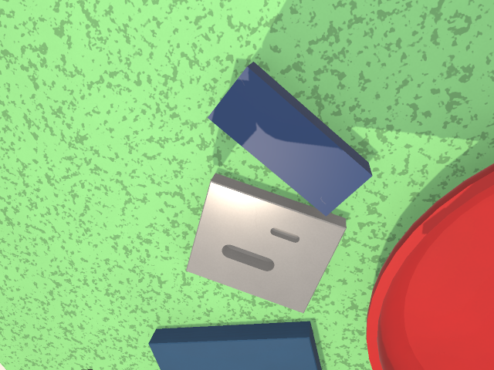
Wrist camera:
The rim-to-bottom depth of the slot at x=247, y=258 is 0.3 in.
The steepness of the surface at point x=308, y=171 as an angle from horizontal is 0°.
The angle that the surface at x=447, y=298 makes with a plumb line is 90°.
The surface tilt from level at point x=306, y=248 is 0°.
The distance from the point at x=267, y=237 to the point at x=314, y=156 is 1.9 in.
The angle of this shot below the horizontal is 63°.
